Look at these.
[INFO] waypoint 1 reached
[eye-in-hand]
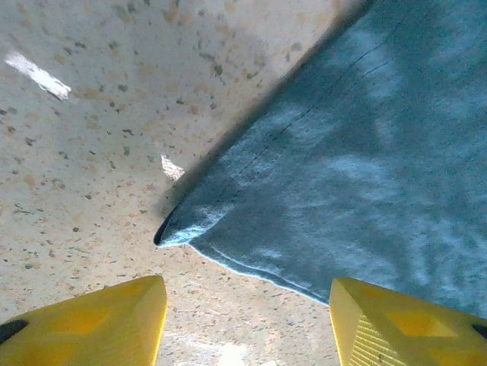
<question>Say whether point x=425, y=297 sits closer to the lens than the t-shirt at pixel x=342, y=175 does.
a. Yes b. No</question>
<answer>b. No</answer>
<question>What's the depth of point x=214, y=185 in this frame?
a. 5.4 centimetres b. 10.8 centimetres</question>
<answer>b. 10.8 centimetres</answer>
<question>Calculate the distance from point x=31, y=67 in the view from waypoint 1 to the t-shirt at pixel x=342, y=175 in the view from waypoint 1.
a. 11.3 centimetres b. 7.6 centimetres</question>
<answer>a. 11.3 centimetres</answer>
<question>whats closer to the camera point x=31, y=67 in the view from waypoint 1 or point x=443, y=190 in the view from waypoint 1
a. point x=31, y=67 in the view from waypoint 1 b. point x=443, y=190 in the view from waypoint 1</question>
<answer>a. point x=31, y=67 in the view from waypoint 1</answer>
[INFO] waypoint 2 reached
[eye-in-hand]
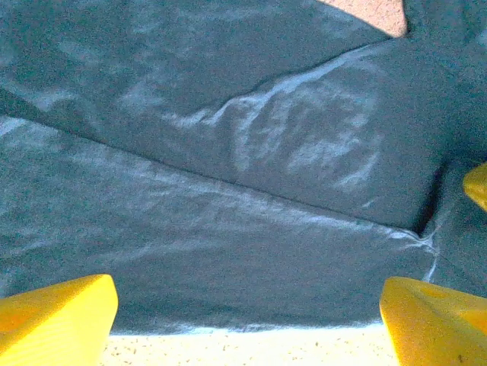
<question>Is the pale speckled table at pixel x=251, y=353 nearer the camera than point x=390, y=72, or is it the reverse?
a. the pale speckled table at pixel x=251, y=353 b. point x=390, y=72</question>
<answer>a. the pale speckled table at pixel x=251, y=353</answer>
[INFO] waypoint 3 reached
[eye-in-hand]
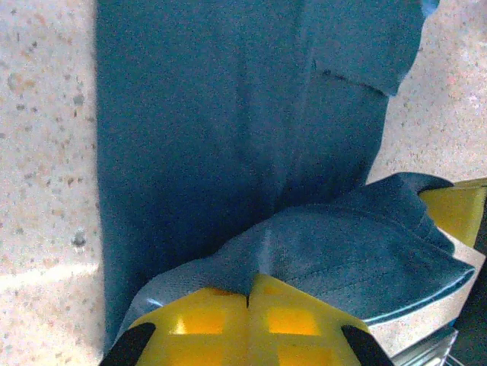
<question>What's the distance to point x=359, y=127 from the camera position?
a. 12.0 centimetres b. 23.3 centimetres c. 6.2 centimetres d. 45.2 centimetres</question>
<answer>b. 23.3 centimetres</answer>
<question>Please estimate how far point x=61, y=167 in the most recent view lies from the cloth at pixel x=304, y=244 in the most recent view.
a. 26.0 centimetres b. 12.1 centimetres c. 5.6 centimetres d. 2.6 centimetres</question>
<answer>b. 12.1 centimetres</answer>
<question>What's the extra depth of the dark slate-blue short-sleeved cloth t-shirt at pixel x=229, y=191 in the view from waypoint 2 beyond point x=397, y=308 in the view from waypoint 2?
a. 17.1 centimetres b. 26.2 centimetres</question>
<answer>a. 17.1 centimetres</answer>
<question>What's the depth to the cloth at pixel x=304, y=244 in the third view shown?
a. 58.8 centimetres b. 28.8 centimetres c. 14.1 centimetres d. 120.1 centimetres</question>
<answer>c. 14.1 centimetres</answer>
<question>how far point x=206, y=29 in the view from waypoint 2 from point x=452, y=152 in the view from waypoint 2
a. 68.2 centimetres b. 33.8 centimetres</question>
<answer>b. 33.8 centimetres</answer>
